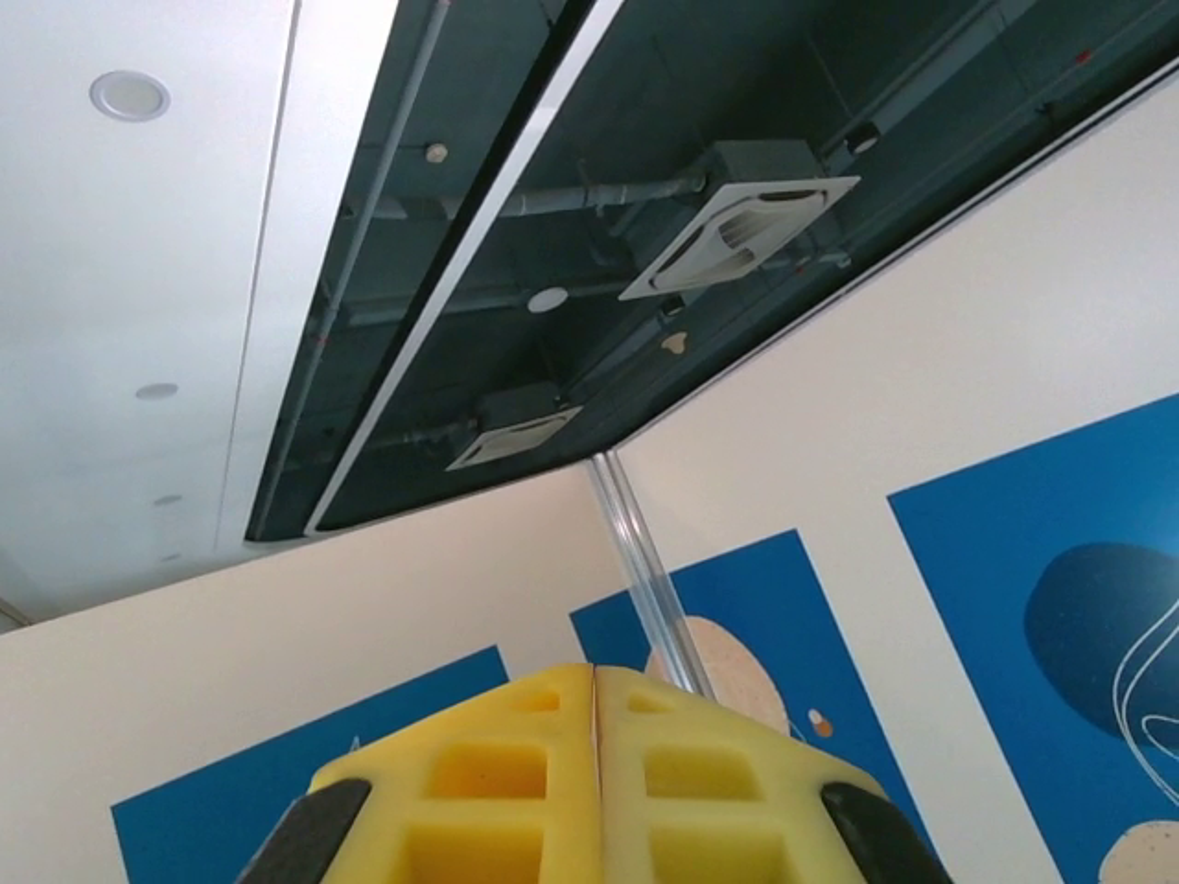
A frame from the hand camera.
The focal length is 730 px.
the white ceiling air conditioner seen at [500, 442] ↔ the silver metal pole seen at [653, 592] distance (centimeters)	435.5
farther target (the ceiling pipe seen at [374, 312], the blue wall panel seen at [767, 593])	ceiling pipe
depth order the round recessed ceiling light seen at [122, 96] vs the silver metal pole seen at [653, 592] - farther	round recessed ceiling light
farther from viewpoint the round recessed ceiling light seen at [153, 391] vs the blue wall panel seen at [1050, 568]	round recessed ceiling light
